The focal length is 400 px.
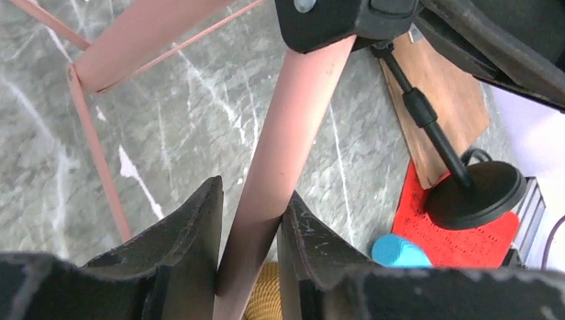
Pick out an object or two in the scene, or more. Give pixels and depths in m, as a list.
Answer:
- smooth pink tripod leg (287, 140): 0.096 m

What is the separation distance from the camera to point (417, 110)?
0.432 metres

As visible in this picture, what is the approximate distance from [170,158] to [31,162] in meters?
0.087

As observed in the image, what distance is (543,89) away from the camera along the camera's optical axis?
0.122 meters

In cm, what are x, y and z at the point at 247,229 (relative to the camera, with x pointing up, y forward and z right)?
(-2.0, 11.3, -1.0)

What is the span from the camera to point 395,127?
47.4 cm

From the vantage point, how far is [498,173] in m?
0.449

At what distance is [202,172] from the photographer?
296 mm

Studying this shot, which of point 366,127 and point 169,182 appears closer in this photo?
point 169,182

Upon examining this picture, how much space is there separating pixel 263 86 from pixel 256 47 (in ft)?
0.114

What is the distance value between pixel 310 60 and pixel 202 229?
0.049 m

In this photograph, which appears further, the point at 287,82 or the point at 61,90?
the point at 61,90

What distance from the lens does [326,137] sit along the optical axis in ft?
1.287

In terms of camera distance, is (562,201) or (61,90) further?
(562,201)

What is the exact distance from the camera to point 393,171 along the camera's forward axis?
18.22 inches

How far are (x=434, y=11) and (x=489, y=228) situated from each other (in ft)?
1.690

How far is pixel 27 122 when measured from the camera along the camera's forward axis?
0.727ft

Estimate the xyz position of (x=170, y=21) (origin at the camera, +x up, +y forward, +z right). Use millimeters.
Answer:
(47, 131, -38)
